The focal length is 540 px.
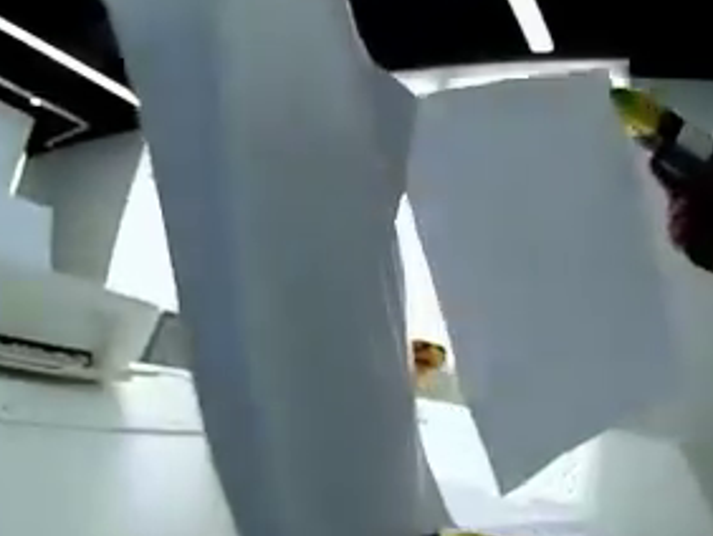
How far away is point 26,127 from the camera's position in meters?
4.814

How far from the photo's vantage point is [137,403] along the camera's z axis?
67.6cm

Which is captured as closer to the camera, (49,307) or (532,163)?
(532,163)

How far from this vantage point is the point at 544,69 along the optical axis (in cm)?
277.3

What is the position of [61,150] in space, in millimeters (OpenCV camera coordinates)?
(-3624, -1433, 5696)

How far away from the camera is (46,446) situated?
37.4 cm

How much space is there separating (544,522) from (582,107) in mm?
386

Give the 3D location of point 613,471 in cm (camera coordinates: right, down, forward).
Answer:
(42.6, 34.4, 77.6)

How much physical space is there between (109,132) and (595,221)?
18.848 feet

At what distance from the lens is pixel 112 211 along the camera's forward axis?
464.0 centimetres

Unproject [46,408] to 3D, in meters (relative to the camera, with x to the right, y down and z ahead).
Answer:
(-0.342, 0.148, 0.497)

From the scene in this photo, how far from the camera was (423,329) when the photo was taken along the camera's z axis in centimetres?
271.6

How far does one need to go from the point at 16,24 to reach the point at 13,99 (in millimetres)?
2051

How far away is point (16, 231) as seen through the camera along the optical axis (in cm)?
89.7

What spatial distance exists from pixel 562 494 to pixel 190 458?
1.457ft

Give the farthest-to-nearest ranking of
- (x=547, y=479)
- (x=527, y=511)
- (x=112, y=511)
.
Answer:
(x=547, y=479) → (x=527, y=511) → (x=112, y=511)

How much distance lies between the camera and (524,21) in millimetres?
2305

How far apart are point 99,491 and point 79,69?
417.9cm

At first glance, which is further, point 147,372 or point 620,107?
point 147,372

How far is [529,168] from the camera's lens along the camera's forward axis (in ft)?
1.111

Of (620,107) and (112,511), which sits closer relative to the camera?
(112,511)

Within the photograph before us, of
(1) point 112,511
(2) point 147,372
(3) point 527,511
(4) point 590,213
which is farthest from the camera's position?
(2) point 147,372

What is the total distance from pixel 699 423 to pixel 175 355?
85.44 inches
